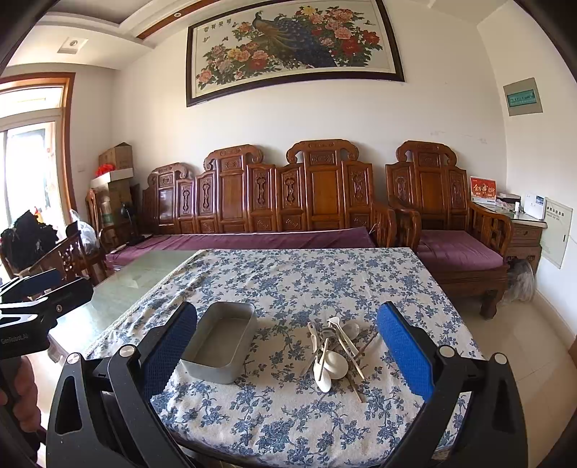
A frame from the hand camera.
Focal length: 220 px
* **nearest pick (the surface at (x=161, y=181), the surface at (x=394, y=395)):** The surface at (x=394, y=395)
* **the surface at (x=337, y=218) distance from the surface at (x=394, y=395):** 133 centimetres
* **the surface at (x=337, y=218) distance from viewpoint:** 153 centimetres
